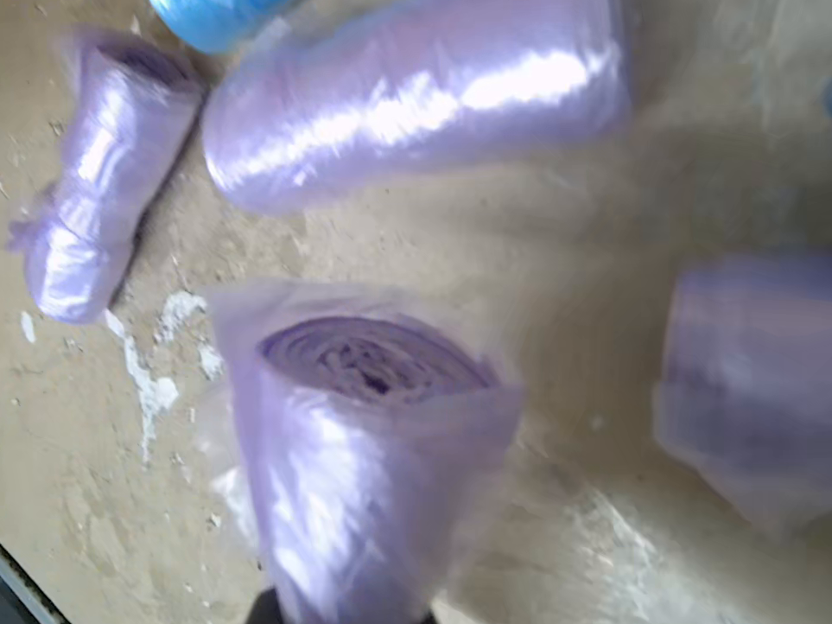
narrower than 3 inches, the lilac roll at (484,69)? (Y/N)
Y
